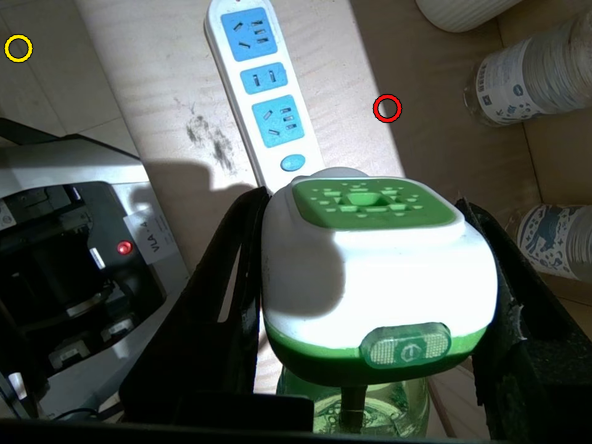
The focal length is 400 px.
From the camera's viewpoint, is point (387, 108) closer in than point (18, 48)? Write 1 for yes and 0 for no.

1

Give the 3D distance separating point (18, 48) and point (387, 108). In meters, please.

0.951

